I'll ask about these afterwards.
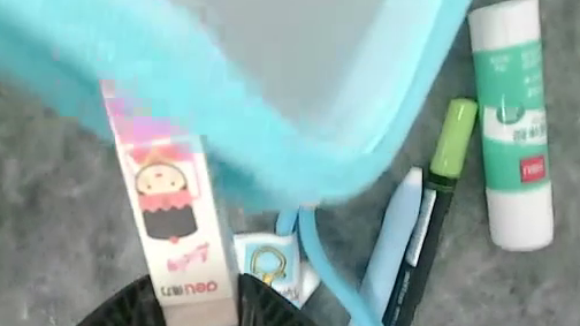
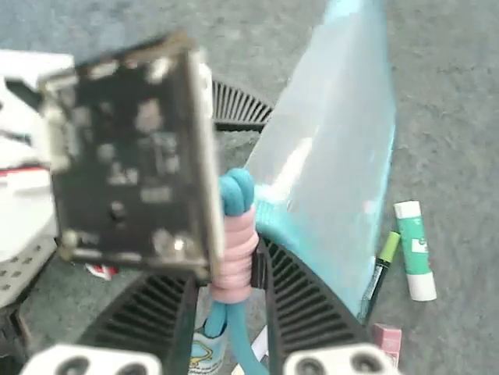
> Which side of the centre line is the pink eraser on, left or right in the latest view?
right
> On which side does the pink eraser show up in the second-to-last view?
left
